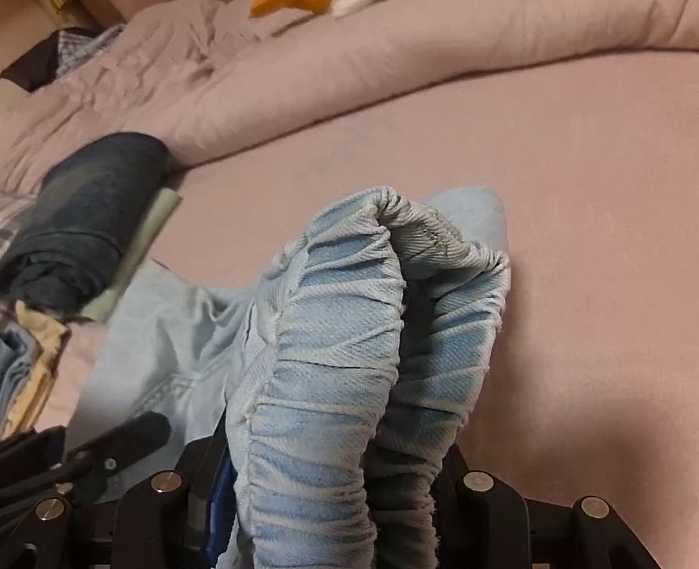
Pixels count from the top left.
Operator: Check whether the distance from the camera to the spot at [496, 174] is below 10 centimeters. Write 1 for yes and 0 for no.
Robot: 0
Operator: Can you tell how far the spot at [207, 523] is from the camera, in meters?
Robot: It's about 0.067 meters away.
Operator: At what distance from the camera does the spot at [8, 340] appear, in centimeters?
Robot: Roughly 36.5 centimeters from the viewpoint.
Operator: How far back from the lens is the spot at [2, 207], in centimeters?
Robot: Somewhere near 53.8 centimeters.
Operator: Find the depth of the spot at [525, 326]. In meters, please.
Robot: The spot at [525, 326] sits about 0.166 meters away.
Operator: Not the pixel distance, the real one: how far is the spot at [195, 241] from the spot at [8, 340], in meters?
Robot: ~0.290 meters
